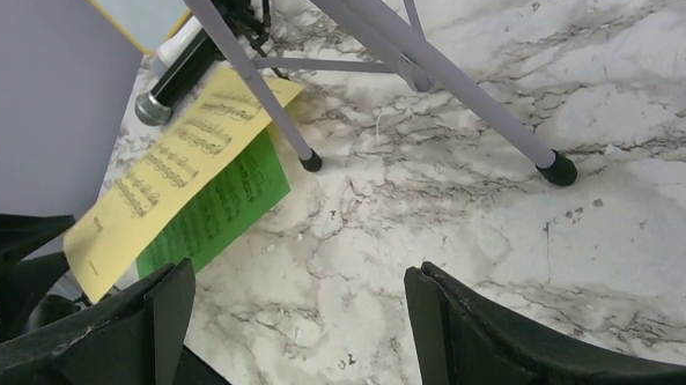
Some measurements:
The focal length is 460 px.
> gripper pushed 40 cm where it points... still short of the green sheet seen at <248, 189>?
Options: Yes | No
No
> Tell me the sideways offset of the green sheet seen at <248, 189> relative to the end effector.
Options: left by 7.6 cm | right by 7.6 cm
left by 7.6 cm
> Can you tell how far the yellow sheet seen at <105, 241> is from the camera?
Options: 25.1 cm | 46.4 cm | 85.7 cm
46.4 cm
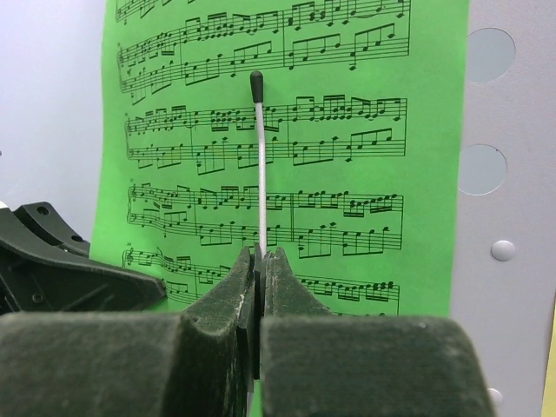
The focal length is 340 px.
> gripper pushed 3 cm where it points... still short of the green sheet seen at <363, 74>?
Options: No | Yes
Yes
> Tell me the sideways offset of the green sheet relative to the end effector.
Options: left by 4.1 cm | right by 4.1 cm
right by 4.1 cm
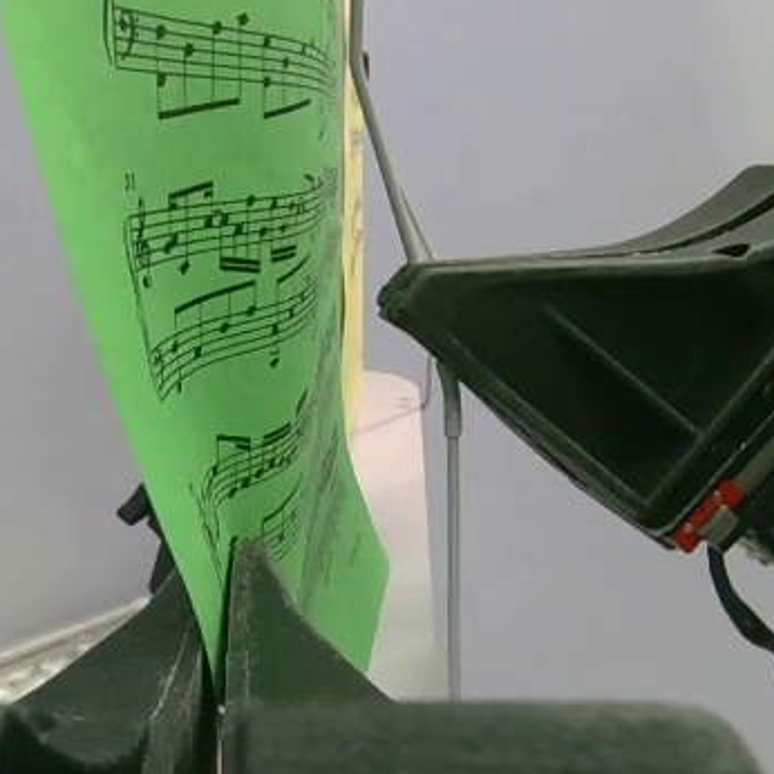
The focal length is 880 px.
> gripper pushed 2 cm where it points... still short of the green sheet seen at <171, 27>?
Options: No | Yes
Yes
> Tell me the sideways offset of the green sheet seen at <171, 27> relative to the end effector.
Left by 0.8 cm.
